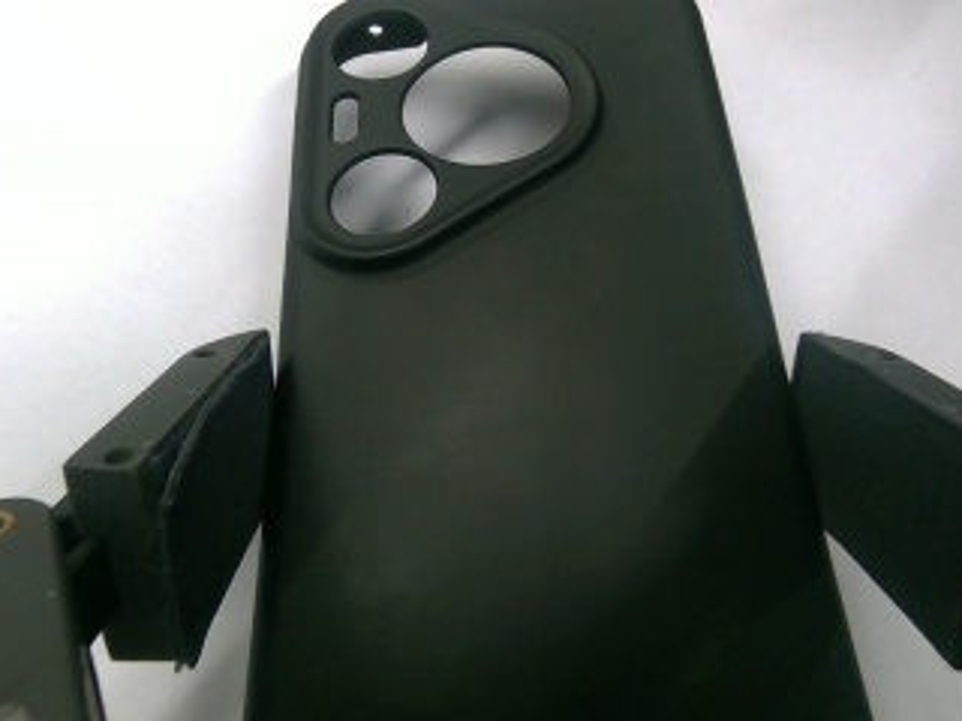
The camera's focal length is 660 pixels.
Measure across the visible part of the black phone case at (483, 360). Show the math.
Real size ≈ 6.9 cm
Opposite edges: (281, 360), (783, 360)
Size in pixels = 783 − 281 = 502 px
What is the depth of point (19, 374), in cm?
10.9
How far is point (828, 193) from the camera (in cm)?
12.6
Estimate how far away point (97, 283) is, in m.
0.116
